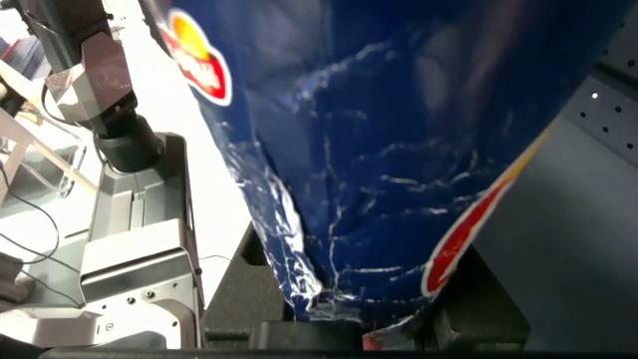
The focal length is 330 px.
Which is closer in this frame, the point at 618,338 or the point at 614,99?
the point at 618,338

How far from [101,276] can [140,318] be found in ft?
0.271

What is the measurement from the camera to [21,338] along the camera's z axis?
33.6 centimetres

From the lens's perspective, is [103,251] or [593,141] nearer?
[593,141]

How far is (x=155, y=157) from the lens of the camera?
52.7 centimetres

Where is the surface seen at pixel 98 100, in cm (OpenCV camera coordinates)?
(-27.5, -9.9, 40.3)

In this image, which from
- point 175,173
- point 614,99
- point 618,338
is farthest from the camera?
point 175,173

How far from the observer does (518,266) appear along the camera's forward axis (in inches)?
9.87

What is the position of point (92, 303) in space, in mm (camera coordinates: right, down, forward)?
(-294, 161, 420)

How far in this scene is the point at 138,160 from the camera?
0.507 m

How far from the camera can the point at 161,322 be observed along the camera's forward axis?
385 mm

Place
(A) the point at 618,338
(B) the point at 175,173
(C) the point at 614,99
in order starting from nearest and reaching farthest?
(A) the point at 618,338 < (C) the point at 614,99 < (B) the point at 175,173

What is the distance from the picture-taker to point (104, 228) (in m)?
0.467

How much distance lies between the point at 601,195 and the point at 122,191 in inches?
23.28

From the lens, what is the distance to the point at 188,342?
0.370 metres

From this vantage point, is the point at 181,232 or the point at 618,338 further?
the point at 181,232

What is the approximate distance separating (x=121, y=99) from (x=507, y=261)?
0.475 metres

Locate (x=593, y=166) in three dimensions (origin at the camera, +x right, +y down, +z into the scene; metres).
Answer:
(0.239, -0.012, 0.284)

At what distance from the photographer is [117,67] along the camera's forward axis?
39.9 cm

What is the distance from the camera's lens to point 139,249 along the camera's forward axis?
432 millimetres

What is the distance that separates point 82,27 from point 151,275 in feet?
0.997

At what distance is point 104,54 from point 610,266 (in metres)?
0.529

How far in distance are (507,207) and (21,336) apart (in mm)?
496
